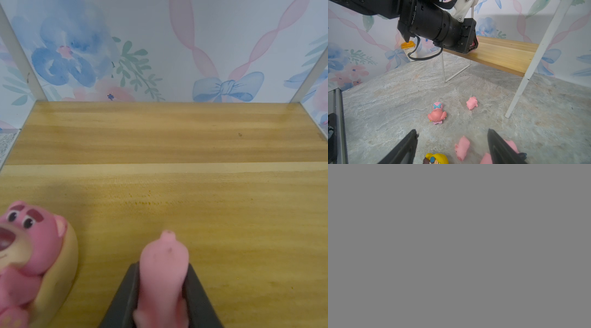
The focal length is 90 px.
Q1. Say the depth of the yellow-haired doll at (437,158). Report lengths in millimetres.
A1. 200 mm

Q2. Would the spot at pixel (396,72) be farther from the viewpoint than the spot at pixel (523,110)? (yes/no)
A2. yes

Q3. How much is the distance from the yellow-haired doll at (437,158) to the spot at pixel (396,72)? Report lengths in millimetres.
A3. 516 mm

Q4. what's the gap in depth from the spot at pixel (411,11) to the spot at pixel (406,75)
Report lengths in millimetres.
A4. 389 mm

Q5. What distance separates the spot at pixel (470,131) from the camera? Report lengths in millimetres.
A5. 272 mm

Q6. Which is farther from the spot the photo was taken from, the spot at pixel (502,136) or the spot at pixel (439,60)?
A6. the spot at pixel (439,60)

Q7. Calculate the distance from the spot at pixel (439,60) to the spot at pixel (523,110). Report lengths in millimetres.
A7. 522 mm

